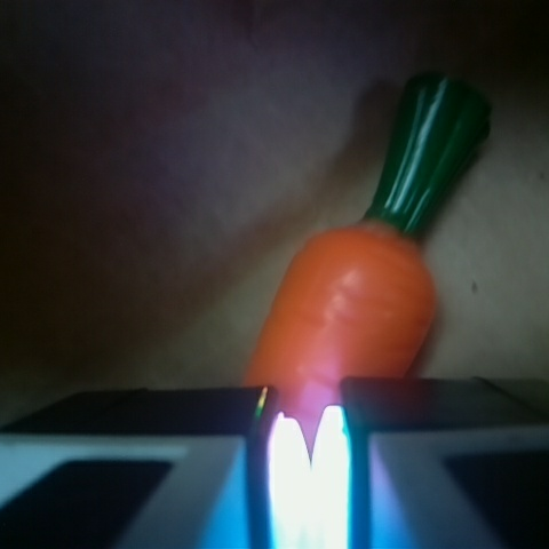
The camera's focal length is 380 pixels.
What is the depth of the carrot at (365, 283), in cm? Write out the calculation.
True size ≈ 7.3 cm
Opposite edges: (298, 418), (465, 85)
Size in the image = √((465 - 298)² + (418 - 85)²) = 373 px
Depth = focal length · true size / size in the image = 380 · 7.3 / 373 = 7.4 cm
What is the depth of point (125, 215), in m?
0.080
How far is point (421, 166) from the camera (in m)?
0.076
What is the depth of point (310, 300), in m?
0.071
